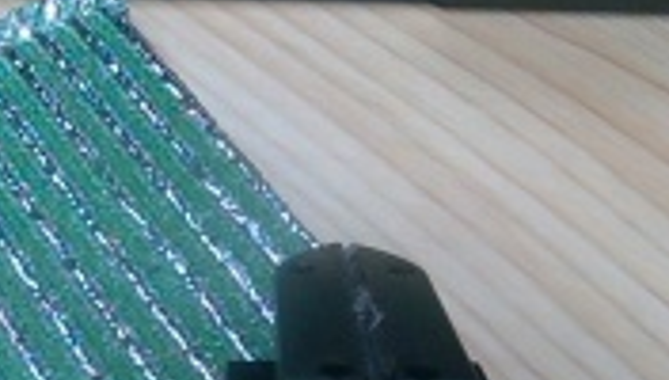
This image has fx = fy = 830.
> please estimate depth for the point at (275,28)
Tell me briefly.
Close to 0.168 meters.
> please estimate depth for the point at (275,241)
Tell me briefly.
Close to 0.126 meters.
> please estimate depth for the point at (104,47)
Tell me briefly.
Close to 0.157 meters.
